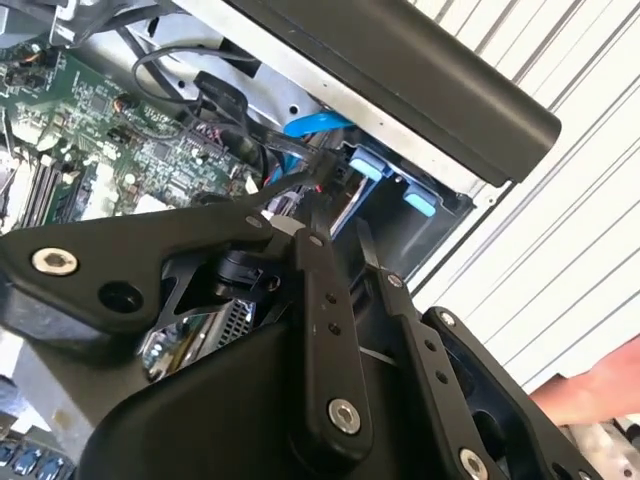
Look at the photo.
Of the spot at (166, 77) and the spot at (89, 282), the camera is closer to the spot at (89, 282).
From the lens, the spot at (573, 228) is about 0.352 m away.
The spot at (601, 456) appears at a camera distance of 0.693 m.
From the viewpoint of this photo, the spot at (242, 447) is 0.061 m away.
Relative to the camera, the spot at (510, 26) sits at a depth of 0.286 m.
